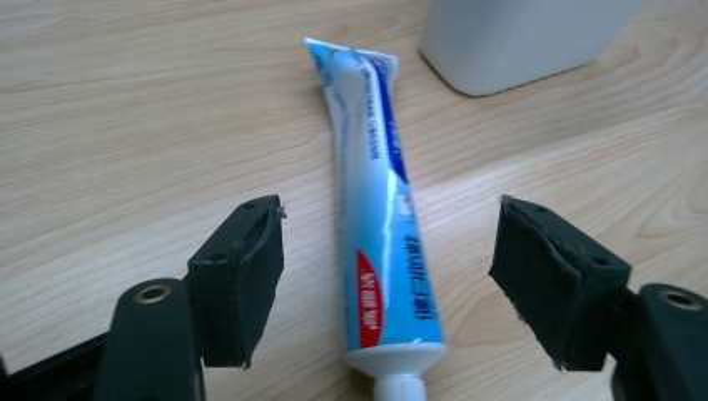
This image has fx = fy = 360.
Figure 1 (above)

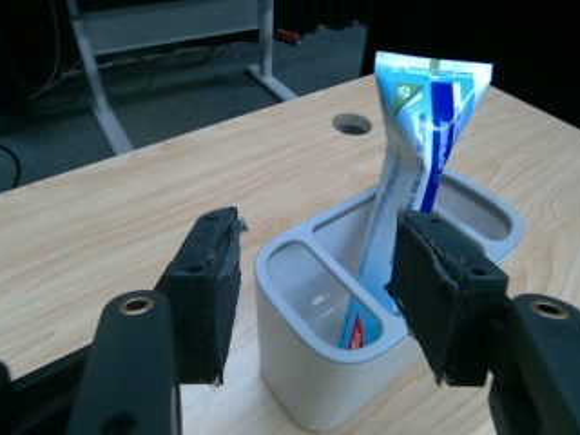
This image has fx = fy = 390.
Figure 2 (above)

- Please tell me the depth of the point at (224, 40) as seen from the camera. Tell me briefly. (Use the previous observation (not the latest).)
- Maybe 24.7 centimetres.
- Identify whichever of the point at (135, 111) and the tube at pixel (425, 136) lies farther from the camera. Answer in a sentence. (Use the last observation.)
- The point at (135, 111) is the farther one.
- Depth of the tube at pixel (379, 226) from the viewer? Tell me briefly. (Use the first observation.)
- Somewhere near 14.0 centimetres.
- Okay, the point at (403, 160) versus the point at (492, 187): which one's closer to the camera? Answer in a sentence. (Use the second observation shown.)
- Pretty sure it's the point at (403, 160).
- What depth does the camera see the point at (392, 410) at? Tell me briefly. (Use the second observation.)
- Roughly 25.8 centimetres from the viewpoint.
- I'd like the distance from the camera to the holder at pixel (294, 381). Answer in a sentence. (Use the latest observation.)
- The depth is 21.0 centimetres.
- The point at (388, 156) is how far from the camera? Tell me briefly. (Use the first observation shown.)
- 15.4 centimetres from the camera.
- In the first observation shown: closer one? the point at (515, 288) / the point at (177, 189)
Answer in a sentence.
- The point at (515, 288) is nearer the lens.
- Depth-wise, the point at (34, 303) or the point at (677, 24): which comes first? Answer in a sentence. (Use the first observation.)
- The point at (34, 303) is nearer.
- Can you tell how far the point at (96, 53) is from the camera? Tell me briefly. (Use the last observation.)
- Around 141.0 centimetres.
